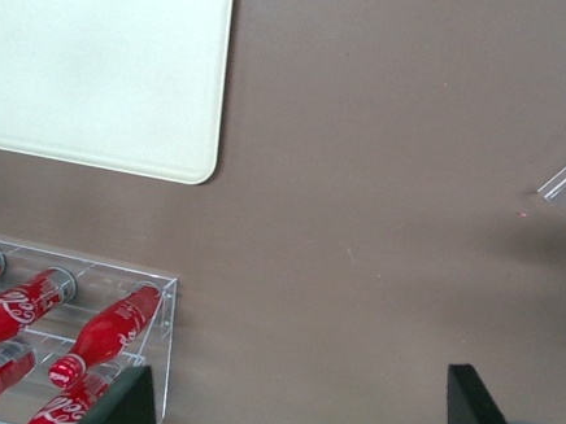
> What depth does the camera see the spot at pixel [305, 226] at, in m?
0.628 metres.
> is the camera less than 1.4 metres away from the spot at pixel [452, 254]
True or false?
True.
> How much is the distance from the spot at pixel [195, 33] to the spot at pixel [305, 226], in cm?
25.6 centimetres.
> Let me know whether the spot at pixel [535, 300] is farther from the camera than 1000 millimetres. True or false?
False.
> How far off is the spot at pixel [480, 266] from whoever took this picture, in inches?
23.6 inches.
